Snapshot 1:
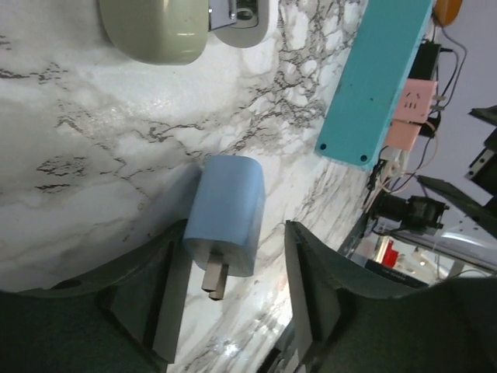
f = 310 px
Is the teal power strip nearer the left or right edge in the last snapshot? Right
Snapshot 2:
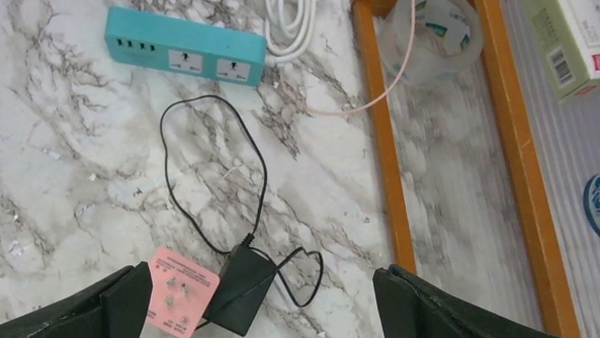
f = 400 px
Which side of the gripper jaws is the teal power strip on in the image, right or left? Left
